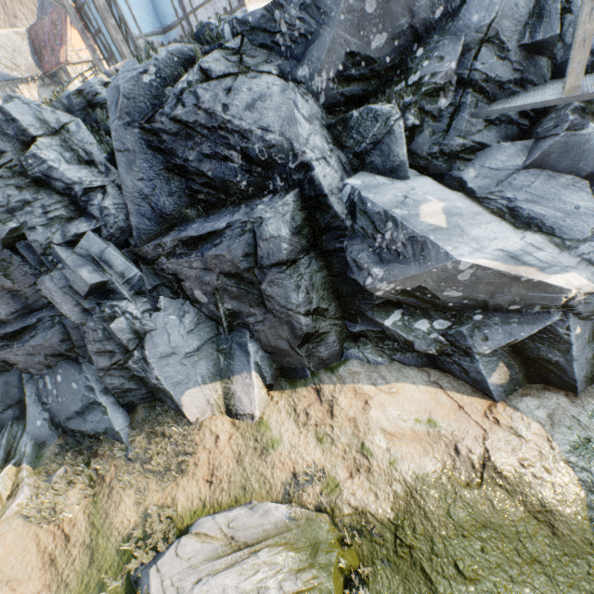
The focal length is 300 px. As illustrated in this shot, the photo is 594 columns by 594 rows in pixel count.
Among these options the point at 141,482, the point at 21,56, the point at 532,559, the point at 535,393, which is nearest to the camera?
the point at 532,559

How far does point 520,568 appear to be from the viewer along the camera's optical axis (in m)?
5.27

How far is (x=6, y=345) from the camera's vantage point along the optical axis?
27.6ft

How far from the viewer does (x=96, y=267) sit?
741 cm

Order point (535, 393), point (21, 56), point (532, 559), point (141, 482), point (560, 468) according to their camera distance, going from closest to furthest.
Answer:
point (532, 559) < point (560, 468) < point (141, 482) < point (535, 393) < point (21, 56)

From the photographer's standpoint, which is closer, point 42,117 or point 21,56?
point 42,117

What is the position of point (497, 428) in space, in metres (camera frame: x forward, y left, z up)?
(6.84, -4.60, -3.02)

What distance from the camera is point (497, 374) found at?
7.50 metres

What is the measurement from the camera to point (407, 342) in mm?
8133

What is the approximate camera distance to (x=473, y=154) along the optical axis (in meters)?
7.77

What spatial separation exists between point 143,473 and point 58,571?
7.33 ft

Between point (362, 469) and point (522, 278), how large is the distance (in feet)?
17.4

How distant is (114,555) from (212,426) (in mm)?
3107

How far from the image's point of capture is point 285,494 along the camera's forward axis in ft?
21.1

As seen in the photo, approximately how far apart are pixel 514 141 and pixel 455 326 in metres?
5.20

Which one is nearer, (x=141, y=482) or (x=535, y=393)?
(x=141, y=482)

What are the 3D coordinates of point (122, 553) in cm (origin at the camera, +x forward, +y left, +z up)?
(641, 375, -554)

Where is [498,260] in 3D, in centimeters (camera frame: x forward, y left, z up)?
(625, -425, 77)

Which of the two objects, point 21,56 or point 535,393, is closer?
point 535,393

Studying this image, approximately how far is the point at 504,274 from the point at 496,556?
528 cm

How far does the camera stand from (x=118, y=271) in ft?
25.1

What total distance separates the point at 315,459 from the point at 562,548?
4704mm

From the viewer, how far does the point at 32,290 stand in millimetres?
7773
